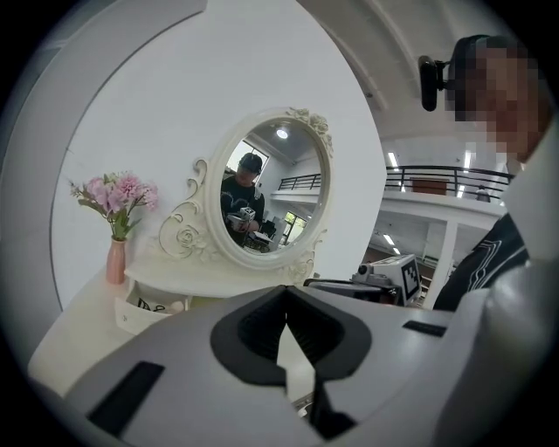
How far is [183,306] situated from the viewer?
0.249 m

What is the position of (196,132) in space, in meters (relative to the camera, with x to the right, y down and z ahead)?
(-0.261, -0.281, 0.315)

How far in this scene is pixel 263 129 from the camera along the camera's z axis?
0.429 m

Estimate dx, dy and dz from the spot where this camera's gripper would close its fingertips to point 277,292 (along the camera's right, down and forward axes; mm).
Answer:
(-12, 1, -13)

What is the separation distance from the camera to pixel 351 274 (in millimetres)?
1026

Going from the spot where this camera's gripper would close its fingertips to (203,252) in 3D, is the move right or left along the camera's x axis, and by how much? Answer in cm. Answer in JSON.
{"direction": "left", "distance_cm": 26.5}

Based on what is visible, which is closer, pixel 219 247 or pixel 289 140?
pixel 219 247

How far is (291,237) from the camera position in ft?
1.989

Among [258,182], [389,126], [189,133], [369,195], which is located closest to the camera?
[189,133]

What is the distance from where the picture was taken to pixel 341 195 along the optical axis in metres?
0.693

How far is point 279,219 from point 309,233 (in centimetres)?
16.3

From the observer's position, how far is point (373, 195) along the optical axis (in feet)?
3.215

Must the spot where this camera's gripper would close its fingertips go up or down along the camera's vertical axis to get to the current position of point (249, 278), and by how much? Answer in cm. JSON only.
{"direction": "down", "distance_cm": 16.3}

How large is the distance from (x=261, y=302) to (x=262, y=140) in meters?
0.530

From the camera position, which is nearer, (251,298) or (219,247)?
(251,298)

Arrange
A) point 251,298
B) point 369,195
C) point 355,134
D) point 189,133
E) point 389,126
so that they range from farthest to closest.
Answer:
point 389,126 > point 369,195 > point 355,134 > point 189,133 > point 251,298

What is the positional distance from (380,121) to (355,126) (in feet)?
13.378

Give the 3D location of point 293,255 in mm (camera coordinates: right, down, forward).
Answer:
(49, 143, 576)

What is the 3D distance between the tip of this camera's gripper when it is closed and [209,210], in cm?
35.5

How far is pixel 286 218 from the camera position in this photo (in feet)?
1.915

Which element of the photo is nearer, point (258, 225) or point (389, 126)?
point (258, 225)

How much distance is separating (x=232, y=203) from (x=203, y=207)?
10.0 centimetres

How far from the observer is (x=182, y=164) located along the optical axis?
12.40 inches

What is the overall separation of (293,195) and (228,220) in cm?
30.6

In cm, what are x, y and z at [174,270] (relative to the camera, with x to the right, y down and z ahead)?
(-31.3, 13.6, 30.8)

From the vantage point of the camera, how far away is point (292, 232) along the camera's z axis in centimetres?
60.7

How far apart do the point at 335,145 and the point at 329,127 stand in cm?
9.5
